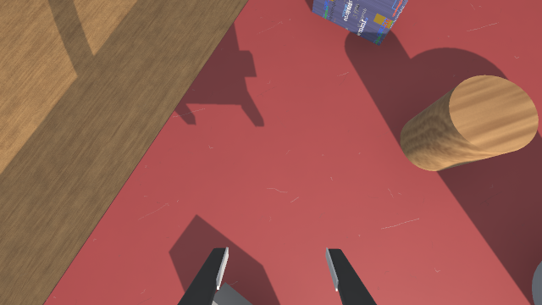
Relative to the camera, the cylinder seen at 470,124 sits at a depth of 13.3 cm.
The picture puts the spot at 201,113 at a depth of 21.0 cm.
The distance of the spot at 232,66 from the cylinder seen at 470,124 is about 18.2 cm.
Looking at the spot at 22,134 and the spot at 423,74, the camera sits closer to the spot at 423,74.
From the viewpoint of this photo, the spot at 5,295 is 78.4 cm away.
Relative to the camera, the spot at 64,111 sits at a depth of 93.6 cm.
